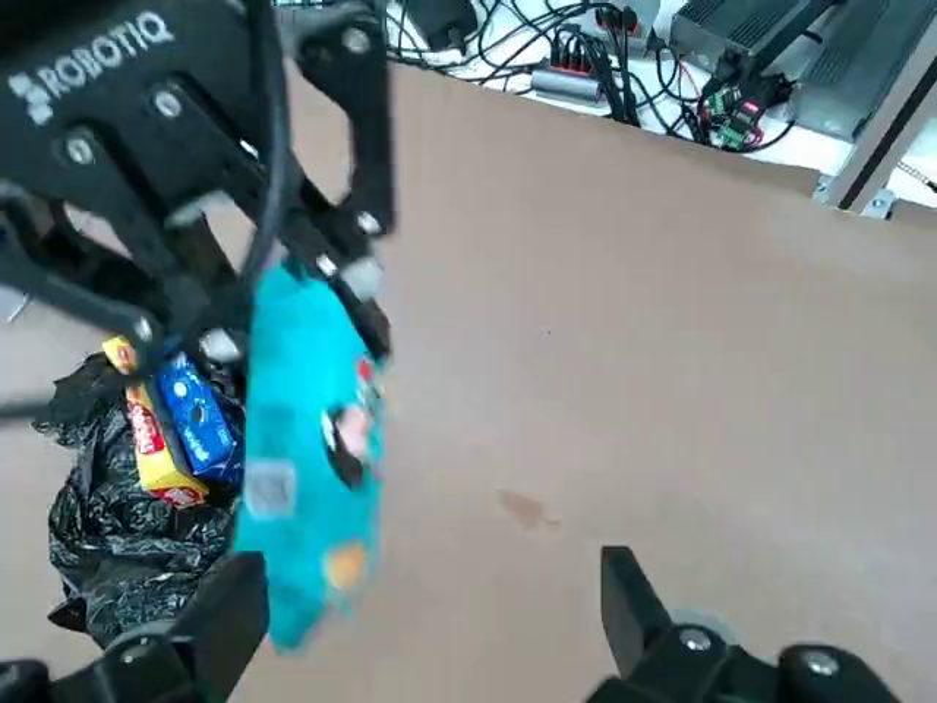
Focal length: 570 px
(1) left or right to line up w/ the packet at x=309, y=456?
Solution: Left!
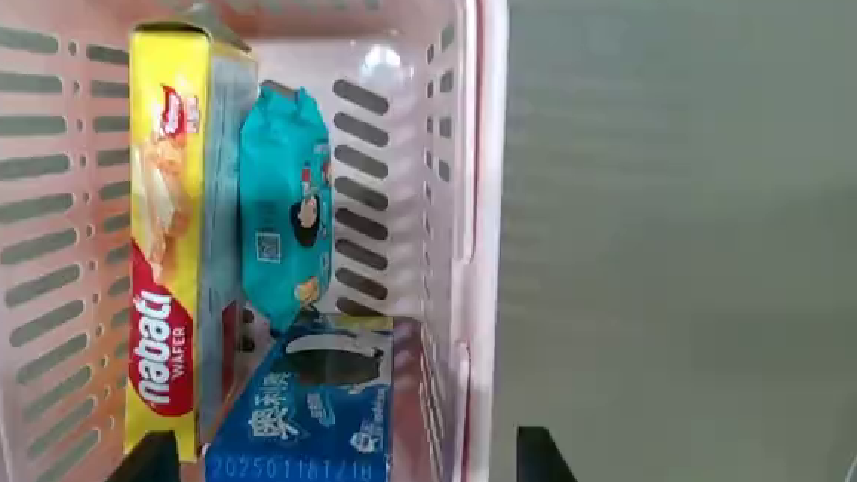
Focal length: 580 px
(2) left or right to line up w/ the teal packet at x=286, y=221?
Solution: Left!
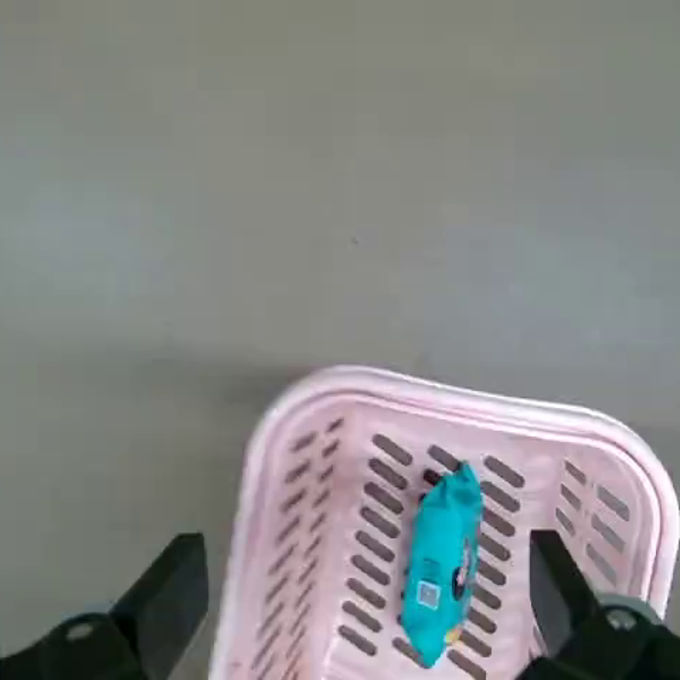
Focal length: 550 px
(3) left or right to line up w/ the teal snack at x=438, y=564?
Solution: Right!
